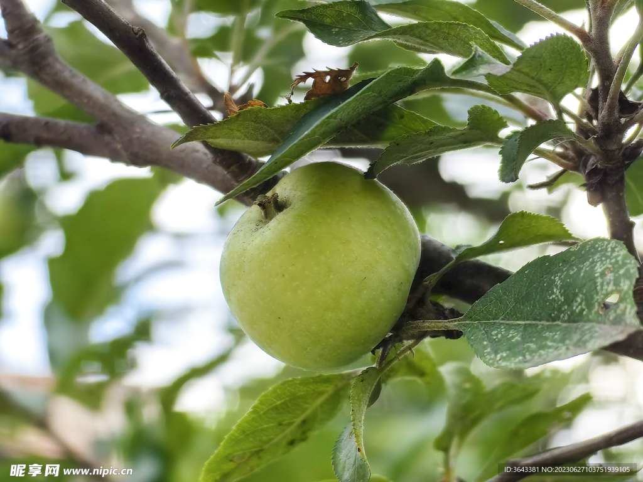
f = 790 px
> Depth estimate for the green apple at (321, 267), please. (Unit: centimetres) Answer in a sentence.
Relative to the camera, the green apple at (321, 267) sits at a depth of 23.3 cm.
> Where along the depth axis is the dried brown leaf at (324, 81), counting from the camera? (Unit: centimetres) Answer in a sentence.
The distance between the lens and the dried brown leaf at (324, 81) is 24.0 cm.
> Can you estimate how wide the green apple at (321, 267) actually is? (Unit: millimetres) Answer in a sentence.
The span of the green apple at (321, 267) from edge to edge is 62 mm.
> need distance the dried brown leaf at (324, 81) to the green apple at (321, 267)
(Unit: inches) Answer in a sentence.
From the dried brown leaf at (324, 81) to the green apple at (321, 267) it is 2.2 in.
